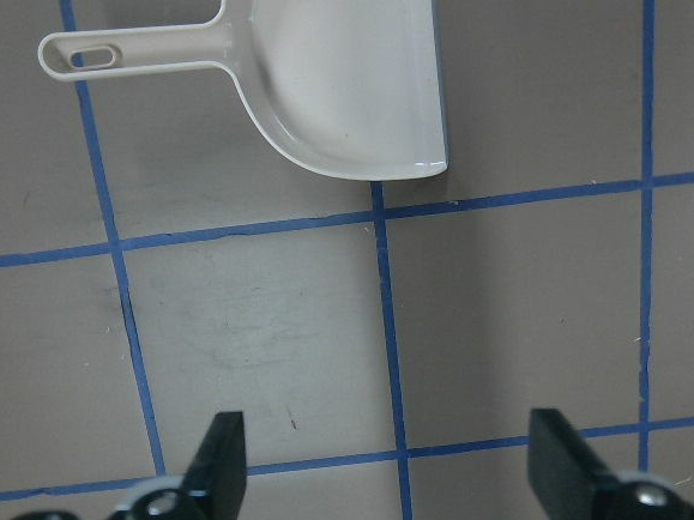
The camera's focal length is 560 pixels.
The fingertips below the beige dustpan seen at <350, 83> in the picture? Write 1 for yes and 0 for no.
1
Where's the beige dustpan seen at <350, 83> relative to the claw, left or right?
left
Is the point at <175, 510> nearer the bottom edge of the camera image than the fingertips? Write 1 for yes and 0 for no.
1
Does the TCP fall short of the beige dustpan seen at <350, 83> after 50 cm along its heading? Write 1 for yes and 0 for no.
0
